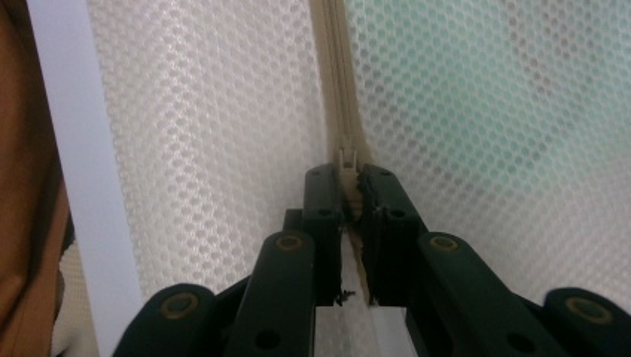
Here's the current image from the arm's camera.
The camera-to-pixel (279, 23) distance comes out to 125 millimeters.
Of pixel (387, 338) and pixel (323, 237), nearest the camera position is pixel (323, 237).
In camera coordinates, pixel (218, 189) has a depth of 123 millimeters.
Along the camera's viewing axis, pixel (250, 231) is 125 millimeters out.
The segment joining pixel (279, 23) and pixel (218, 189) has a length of 69 millimeters.
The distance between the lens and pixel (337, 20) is 107 millimeters.
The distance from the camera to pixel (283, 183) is 126 millimeters.
